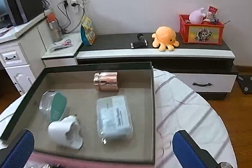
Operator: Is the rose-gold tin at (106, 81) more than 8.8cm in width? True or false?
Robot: false
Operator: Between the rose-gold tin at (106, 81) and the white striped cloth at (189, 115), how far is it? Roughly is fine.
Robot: 19cm
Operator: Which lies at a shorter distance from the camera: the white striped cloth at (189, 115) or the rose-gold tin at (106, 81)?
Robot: the white striped cloth
